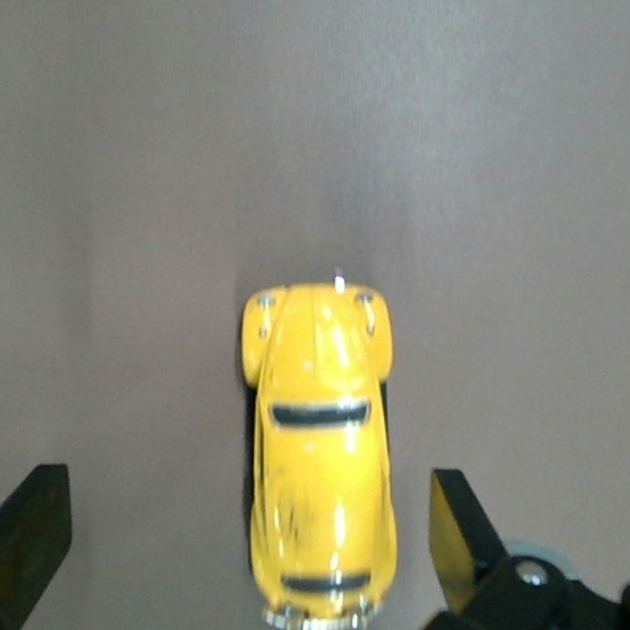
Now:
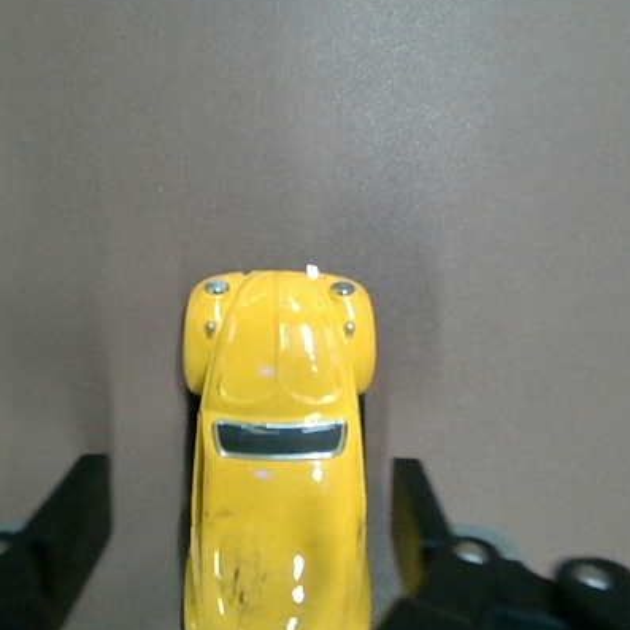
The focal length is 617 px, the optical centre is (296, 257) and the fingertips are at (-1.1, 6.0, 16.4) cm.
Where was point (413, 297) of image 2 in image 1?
[423, 302]
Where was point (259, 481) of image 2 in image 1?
[306, 448]
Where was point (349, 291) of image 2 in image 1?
[370, 299]
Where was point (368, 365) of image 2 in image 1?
[387, 357]
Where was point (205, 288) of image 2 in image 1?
[257, 301]
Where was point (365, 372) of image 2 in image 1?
[385, 362]
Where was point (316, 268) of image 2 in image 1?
[343, 280]
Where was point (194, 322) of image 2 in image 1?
[249, 330]
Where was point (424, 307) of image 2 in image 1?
[432, 310]
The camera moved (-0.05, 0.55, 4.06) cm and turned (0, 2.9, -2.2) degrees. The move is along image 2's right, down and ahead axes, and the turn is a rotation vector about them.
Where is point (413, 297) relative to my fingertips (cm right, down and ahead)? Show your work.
Match in image 1: (423, 302)
Lens distortion: small
Without the rotation = (423, 302) rotated by (0, -2.9, 2.2) degrees = (389, 306)
Shift in x = 389 - 413 = -24 px
Pixels from centre = 389 - 296 = 93 px
Depth = (focal length · move right - pixels from centre · move ahead) / shift = (617 · (-0.05) - 93 · 4.06) / (-24) = (-30.85 - 377.58) / (-24) = -408.43 / (-24) = 17.0 cm
Right of the camera = (x - centre x) · depth / focal length = (413 - 296) · 17.0 / 617 = 3.2 cm
Down from the camera = (y - centre y) · depth / focal length = (297 - 257) · 17.0 / 617 = 1.1 cm
Offset = (right, down, depth) - fingertips = (3.2, 1.1, 17.0) - (-1.1, 6.0, 16.4) = (4.3, -4.9, 0.6) cm
Between the fingers? no
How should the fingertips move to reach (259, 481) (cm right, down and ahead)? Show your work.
Match in image 1: (306, 448)
Lens distortion: small
Without the rotation = (306, 448) rotated by (0, -2.9, 2.2) degrees = (267, 448)
Shift in y = 448 - 481 = -33 px
Pixels from centre = 448 - 257 = 191 px
Depth = (focal length · move down - pixels from centre · move ahead) / shift = (617 · 0.55 - 191 · 4.06) / (-33) = (339.35 - 775.46) / (-33) = -436.11 / (-33) = 13.2 cm
Right of the camera = (x - centre x) · depth / focal length = (259 - 296) · 13.2 / 617 = -0.8 cm
Down from the camera = (y - centre y) · depth / focal length = (481 - 257) · 13.2 / 617 = 4.8 cm
Offset = (right, down, depth) - fingertips = (-0.8, 4.8, 13.2) - (-1.1, 6.0, 16.4) = (0.3, -1.2, -3.2) cm
Between the fingers? maybe
